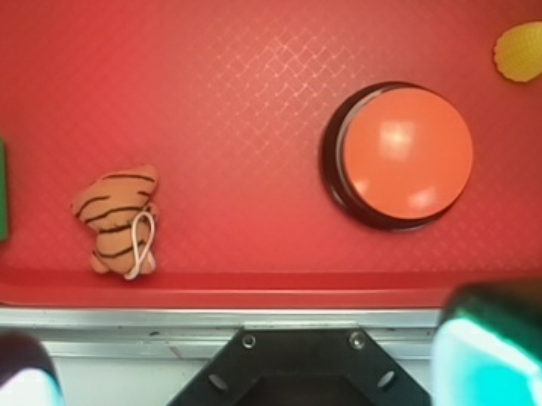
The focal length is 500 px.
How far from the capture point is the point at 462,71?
30.2 centimetres

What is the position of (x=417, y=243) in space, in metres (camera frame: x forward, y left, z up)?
(0.300, -0.087, -0.024)

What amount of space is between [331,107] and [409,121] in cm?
5.4

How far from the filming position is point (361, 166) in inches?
10.38

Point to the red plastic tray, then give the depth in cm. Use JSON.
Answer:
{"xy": [248, 9], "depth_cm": 30.0}

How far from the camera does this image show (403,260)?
30.0 cm

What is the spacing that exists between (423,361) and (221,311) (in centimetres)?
12.2

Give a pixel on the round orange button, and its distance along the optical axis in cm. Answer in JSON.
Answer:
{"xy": [403, 151], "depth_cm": 26.3}

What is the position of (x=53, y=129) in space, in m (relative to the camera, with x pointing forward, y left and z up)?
(0.293, 0.131, 0.044)

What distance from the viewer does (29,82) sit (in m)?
0.293

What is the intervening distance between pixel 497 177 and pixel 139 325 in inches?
9.10

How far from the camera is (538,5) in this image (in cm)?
30.5

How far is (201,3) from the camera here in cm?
30.0

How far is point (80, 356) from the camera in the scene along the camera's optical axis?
0.946 ft

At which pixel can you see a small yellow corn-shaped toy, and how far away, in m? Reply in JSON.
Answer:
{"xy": [529, 52], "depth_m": 0.277}

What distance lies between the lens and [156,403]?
28.9 cm

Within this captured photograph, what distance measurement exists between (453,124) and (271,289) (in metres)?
0.135
